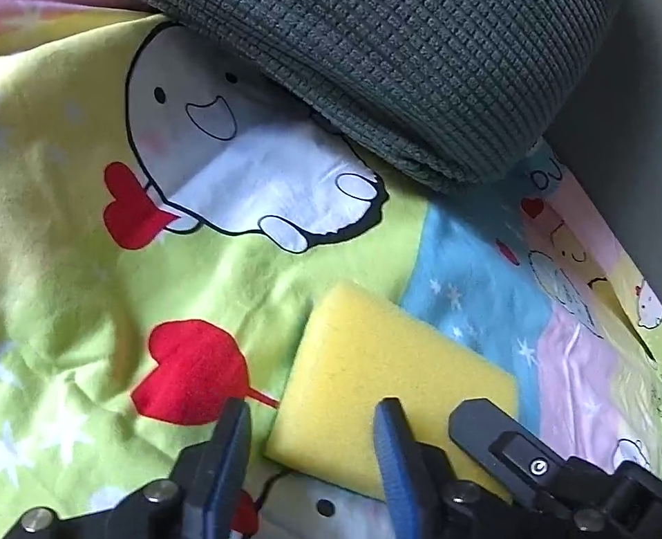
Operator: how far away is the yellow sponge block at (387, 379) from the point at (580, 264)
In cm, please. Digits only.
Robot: 40.0
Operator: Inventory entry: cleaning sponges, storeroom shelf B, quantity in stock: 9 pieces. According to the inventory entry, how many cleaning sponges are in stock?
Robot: The inventory entry states that 9 pieces are in stock.
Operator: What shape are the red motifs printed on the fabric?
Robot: Heart-shaped.
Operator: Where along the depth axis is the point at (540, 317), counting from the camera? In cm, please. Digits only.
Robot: 27.1
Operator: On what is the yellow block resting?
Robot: On the cartoon-patterned cloth.
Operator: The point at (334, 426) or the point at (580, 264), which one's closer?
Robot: point at (334, 426)
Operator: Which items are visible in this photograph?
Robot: A yellow sponge block, a cartoon-patterned cloth, a dark grey textured cushion-like object and black gripper fingers.
